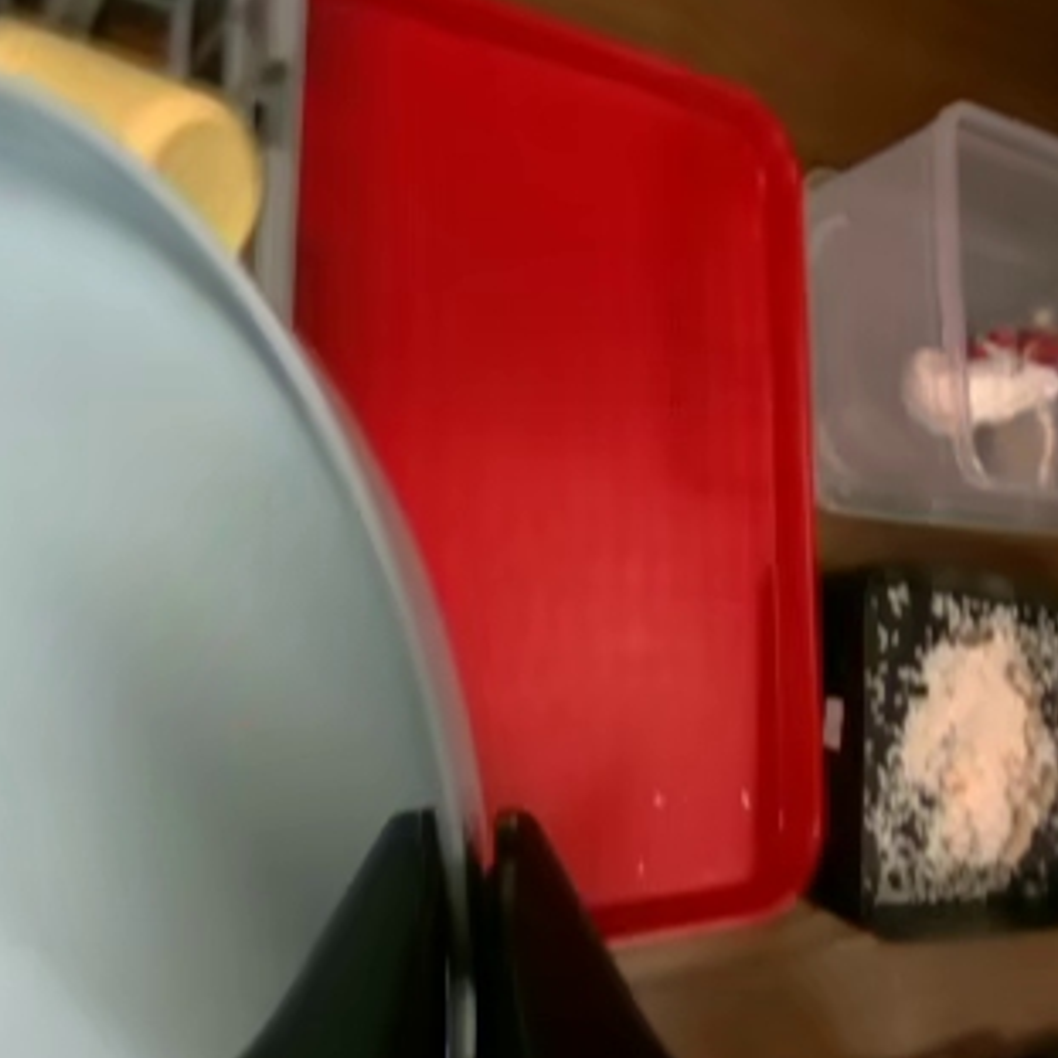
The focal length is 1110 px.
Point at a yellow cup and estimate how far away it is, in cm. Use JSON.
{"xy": [164, 117], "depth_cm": 29.0}
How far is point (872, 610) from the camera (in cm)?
54.8
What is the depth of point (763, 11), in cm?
60.4
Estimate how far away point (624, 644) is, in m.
0.499
